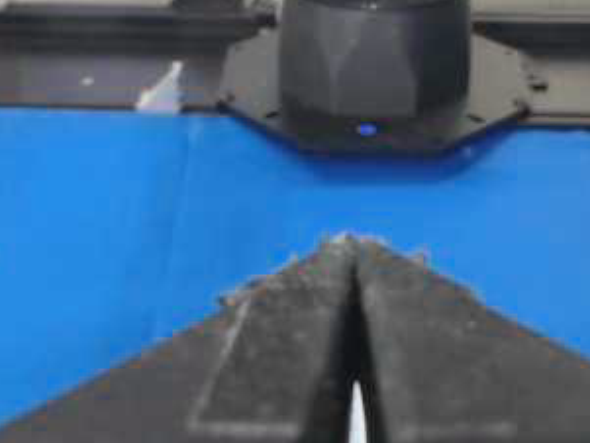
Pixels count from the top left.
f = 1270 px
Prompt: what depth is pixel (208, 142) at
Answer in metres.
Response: 0.804 metres

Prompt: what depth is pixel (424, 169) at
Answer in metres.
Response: 0.770 metres

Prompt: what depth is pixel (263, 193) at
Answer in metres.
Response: 0.748 metres

